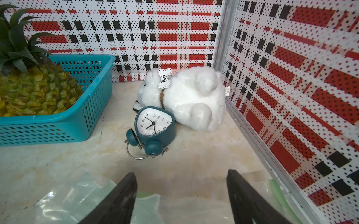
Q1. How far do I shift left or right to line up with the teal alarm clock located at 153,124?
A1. 0.060 m left

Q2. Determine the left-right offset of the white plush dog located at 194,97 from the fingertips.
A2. 0.027 m right

